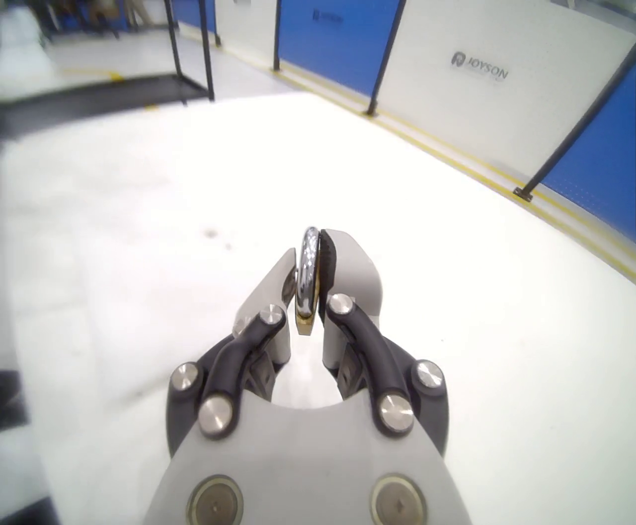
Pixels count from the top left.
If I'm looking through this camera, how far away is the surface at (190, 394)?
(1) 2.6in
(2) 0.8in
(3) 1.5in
(1) 2.6in

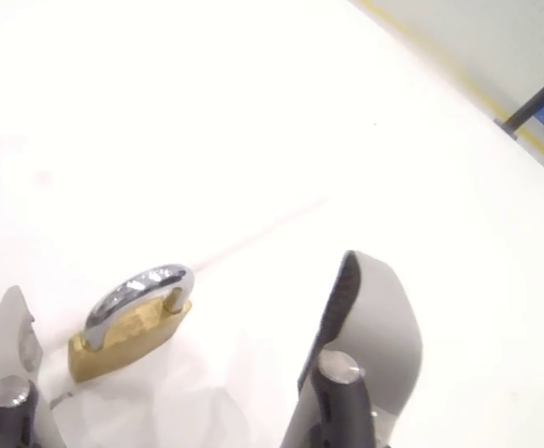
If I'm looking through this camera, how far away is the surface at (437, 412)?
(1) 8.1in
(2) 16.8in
(1) 8.1in

